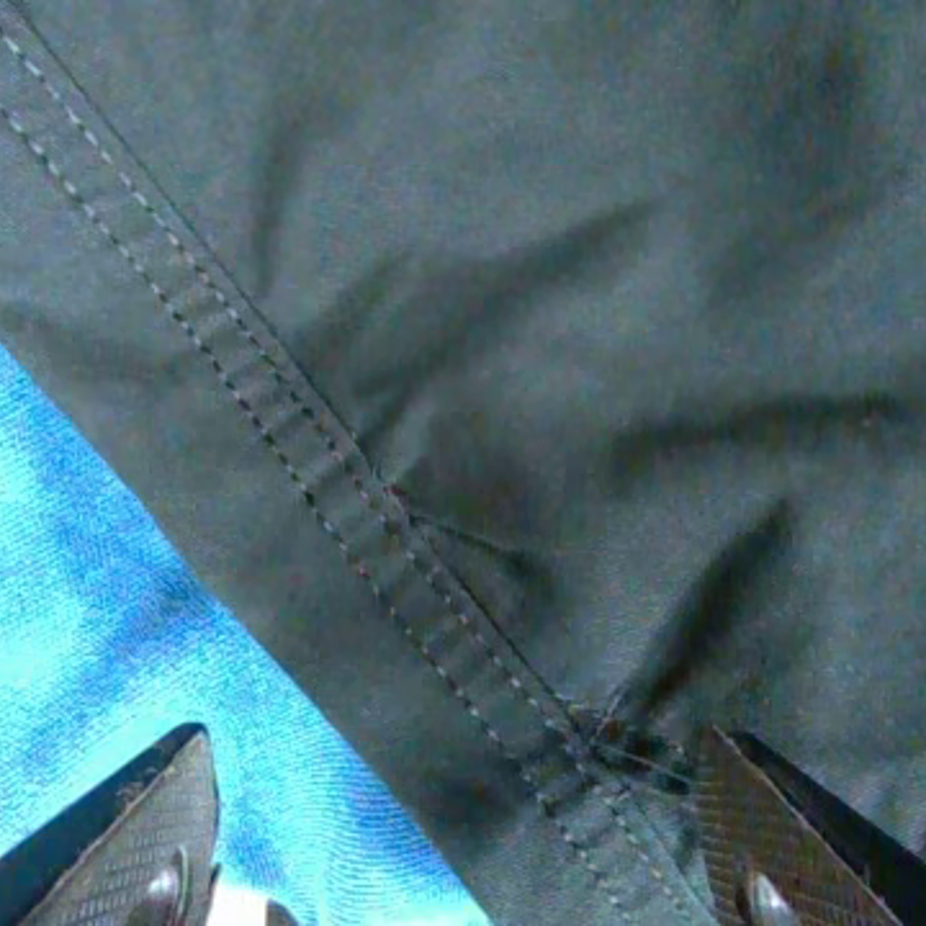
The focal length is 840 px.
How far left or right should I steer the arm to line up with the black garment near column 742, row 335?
1.7 inches to the right
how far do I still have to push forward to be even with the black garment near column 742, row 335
about 2.5 inches
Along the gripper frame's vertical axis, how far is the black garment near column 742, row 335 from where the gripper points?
1.3 inches up
